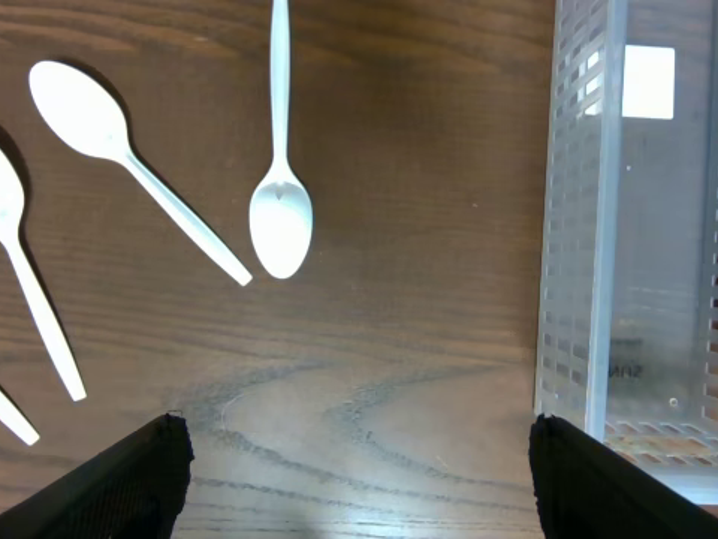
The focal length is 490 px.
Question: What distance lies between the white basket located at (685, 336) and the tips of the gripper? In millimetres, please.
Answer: approx 299 mm

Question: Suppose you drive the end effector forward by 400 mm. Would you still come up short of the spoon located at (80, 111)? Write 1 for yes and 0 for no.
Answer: 0

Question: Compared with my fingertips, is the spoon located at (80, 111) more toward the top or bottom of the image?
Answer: The spoon located at (80, 111) is closer to the top edge than the fingertips.

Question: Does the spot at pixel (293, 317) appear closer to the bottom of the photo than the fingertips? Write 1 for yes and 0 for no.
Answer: 0.

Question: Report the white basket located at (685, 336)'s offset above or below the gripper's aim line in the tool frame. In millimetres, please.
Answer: Go 100 mm down.

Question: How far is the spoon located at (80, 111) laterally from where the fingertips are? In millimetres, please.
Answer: My estimate is 161 mm to the left.

